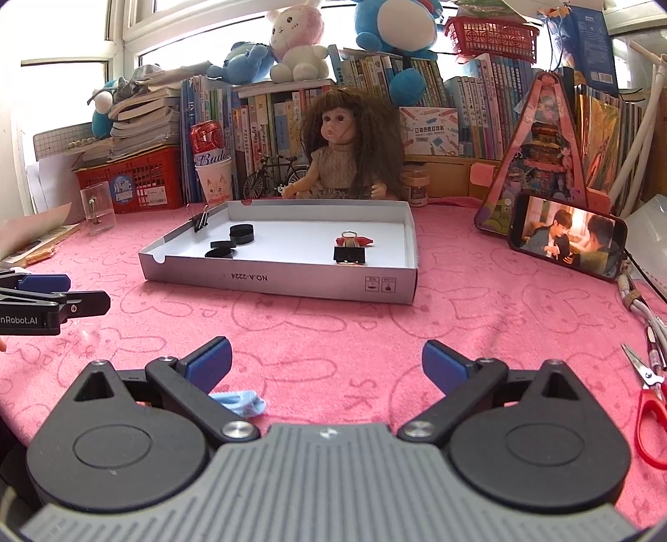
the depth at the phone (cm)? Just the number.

31

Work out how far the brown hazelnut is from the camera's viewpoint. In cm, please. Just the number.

not visible

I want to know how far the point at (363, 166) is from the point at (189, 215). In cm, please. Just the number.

36

